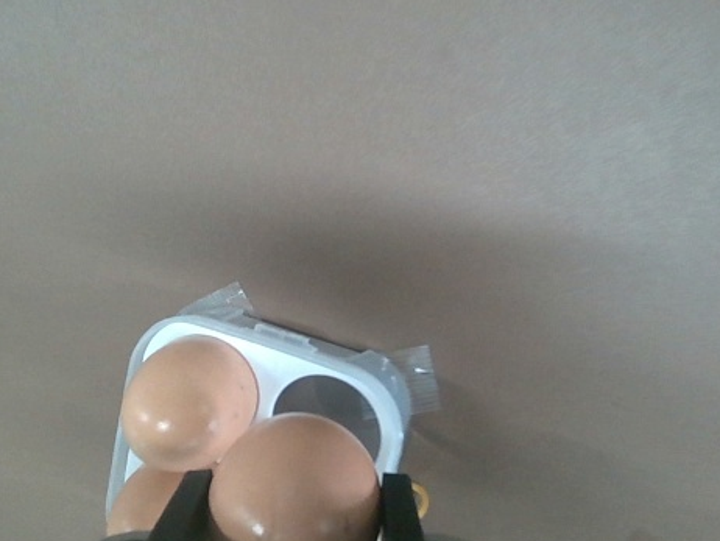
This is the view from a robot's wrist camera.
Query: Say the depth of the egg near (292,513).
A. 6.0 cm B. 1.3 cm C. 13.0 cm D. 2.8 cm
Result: C
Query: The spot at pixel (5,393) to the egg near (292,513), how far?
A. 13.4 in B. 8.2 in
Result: B
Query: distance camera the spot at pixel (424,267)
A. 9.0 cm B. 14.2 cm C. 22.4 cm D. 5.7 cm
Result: C
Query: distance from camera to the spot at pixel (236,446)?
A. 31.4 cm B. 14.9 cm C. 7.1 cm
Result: B
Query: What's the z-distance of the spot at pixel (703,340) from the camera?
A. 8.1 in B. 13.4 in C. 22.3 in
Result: A
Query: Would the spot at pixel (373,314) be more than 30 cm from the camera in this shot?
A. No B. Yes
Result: A
